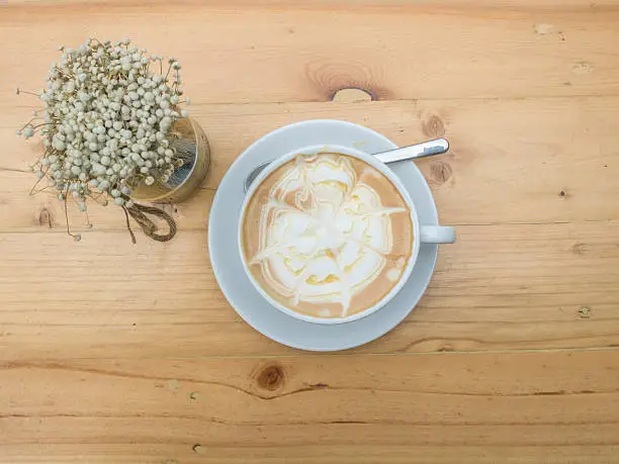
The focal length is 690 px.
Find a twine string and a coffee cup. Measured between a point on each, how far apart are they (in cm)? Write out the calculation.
Twine string: at (149, 222), depth ≈ 48.1 cm
Coffee cup: at (331, 234), depth ≈ 43.7 cm
Gap across the image ≈ 12.5 cm
Depth gap = 48.1 − 43.7 = 4.4 cm
Distance = √(gap across the image² + depth gap²) = √(12.5² + 4.4²) = 13.3 cm
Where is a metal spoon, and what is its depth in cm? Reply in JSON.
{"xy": [381, 157], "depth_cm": 46.3}
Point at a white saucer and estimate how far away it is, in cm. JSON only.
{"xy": [233, 257], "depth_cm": 47.3}
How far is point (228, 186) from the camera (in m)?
0.470
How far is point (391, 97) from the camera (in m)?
0.509
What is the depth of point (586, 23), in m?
0.513
